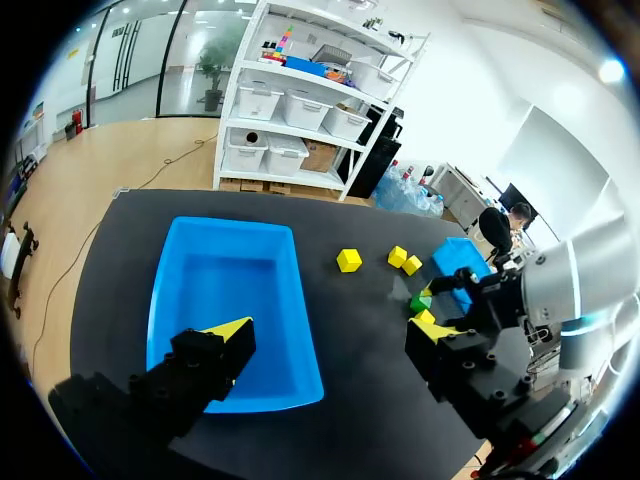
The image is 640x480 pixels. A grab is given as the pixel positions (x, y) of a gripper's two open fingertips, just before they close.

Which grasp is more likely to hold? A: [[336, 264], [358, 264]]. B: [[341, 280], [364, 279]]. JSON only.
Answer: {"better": "A", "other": "misses"}

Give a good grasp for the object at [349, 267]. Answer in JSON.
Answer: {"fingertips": [[333, 252], [360, 273]]}

